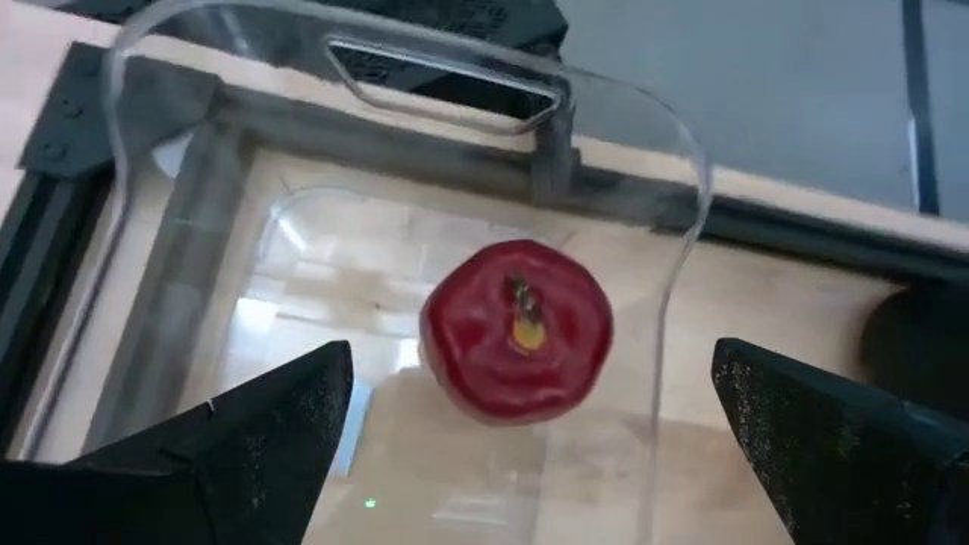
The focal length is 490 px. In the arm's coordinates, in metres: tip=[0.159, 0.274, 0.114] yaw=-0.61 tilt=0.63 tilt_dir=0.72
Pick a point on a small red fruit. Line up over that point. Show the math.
Small red fruit: at (518, 329)
Spot straight below the gripper: (497, 375)
Gap right in the picture ~ 0.006 m
Gap up in the picture ~ 0.014 m
Picture right, in the arm's axes = (cos(yaw), sin(yaw)) = (cos(-0.61), sin(-0.61)) = (0.820, -0.573)
Picture up, in the arm's axes = (-sin(yaw), cos(yaw)) = (0.573, 0.820)
Move = gap right * picture right + gap up * picture up = 0.006 * (0.820, -0.573) + 0.014 * (0.573, 0.820) = (0.013, 0.008) m
Target = tip + move = (0.159, 0.274) + (0.013, 0.008) = (0.172, 0.282) m
Length of the move = sqrt(0.013**2 + 0.008**2) = 0.015 m
Already lined up (within 0.02 m)? 0.015 < 0.02, so yes
